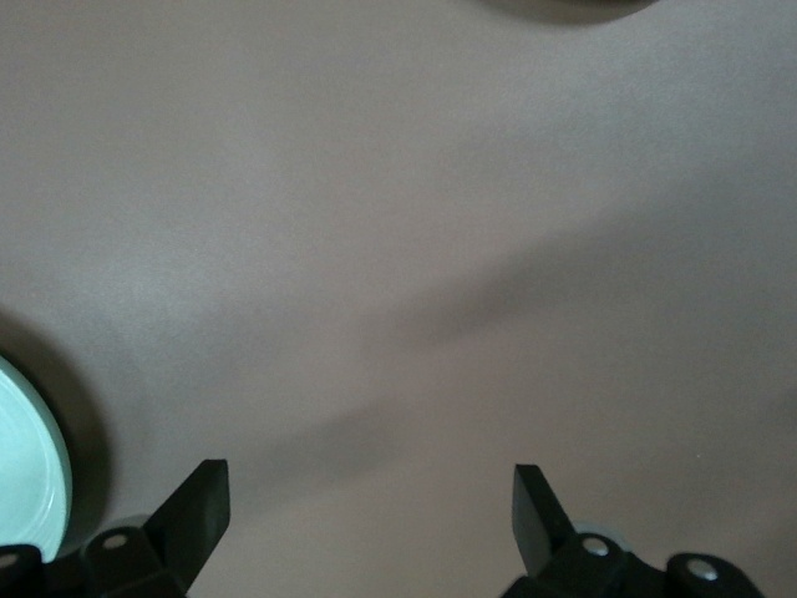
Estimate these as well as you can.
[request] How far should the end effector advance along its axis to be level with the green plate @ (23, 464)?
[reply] Approx. 11.6 cm.
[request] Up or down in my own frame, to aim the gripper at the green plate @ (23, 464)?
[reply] Down.
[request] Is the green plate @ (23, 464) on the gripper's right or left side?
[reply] Left.
